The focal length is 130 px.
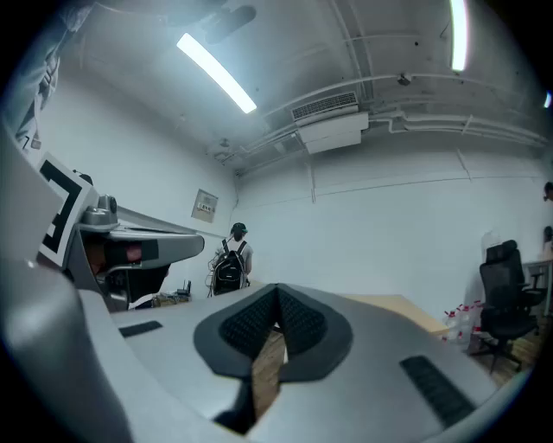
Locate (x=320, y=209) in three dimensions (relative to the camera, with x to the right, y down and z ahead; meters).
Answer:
(0.565, -0.155, 1.675)

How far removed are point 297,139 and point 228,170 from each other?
144.9cm

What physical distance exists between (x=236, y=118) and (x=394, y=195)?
2.287m

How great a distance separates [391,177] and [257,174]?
2.197 m

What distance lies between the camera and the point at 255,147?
1.958 m

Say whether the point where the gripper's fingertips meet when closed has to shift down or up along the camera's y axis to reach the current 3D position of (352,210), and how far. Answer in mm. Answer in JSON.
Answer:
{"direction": "up", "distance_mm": 185}

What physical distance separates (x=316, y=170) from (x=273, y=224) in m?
1.058

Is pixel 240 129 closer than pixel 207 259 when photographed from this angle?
Yes

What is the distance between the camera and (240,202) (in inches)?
98.69

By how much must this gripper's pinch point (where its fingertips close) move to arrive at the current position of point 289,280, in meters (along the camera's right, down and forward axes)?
(0.161, 0.733, 1.535)

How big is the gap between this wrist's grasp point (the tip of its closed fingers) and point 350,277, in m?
1.561

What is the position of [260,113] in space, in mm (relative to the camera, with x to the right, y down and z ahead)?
(-217, -1383, 1392)

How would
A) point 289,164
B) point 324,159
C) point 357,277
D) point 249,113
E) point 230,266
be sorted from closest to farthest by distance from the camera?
point 230,266
point 357,277
point 249,113
point 324,159
point 289,164

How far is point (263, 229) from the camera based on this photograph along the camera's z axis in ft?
6.748

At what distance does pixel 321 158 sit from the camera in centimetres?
184.8

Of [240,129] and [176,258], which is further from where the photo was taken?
[240,129]

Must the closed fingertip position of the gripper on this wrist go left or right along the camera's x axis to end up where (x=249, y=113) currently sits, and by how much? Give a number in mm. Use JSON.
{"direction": "left", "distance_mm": 378}

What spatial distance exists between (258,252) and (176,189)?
1.573 m

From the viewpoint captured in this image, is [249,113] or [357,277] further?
[249,113]

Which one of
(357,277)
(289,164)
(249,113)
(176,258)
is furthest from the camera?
(289,164)

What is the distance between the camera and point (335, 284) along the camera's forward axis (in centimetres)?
135.5

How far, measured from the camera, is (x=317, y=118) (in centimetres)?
127.5

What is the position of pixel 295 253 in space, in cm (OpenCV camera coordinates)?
(23.5, 42.1, 170.2)

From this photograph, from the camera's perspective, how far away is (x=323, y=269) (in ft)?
4.819

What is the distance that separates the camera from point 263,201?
2218 millimetres

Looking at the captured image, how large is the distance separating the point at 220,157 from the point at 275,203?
133.3 cm

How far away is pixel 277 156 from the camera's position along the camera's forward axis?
7.465ft
